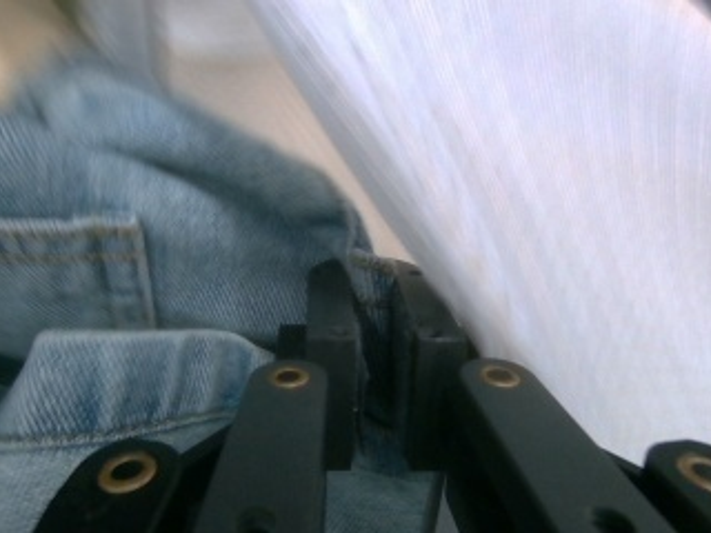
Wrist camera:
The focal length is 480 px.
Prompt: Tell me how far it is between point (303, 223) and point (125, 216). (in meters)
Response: 0.035

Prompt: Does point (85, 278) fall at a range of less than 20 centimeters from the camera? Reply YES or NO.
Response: YES

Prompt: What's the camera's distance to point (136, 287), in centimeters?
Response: 9.3

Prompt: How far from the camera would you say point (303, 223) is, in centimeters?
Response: 10.1

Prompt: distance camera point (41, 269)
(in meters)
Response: 0.089

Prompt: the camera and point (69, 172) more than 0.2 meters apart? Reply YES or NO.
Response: NO

